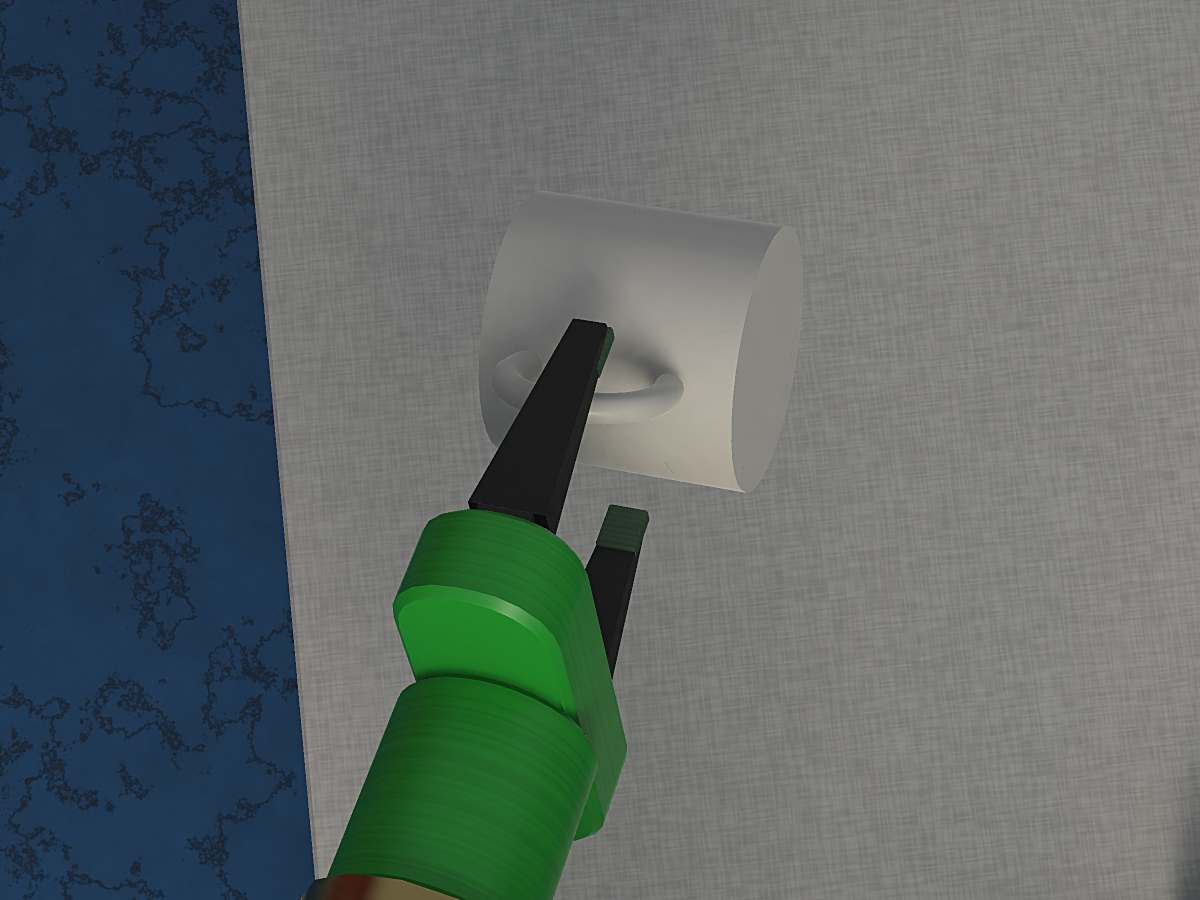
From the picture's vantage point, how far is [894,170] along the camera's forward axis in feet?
4.013

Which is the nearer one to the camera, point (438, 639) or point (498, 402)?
point (438, 639)

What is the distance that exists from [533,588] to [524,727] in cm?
4.5

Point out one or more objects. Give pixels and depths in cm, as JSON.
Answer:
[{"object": "mug", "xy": [670, 327], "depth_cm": 83.0}]

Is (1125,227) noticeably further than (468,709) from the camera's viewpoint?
Yes

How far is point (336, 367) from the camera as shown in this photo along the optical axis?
3.957 ft

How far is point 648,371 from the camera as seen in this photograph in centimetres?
83.2

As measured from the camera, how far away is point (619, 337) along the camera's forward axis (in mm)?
834

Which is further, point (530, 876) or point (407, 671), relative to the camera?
point (407, 671)

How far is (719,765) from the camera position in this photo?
3.861 ft

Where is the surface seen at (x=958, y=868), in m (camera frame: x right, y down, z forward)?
(0.161, 0.187, 1.170)

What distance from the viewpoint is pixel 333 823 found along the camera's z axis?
117.2cm

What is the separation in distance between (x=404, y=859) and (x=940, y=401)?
536 millimetres

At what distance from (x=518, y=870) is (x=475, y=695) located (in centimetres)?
5.4

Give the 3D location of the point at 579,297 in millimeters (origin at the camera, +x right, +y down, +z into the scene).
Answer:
(-7, -49, 839)

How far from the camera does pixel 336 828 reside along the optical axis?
46.12 inches

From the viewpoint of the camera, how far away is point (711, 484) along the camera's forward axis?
861 millimetres

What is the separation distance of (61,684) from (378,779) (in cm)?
124.9
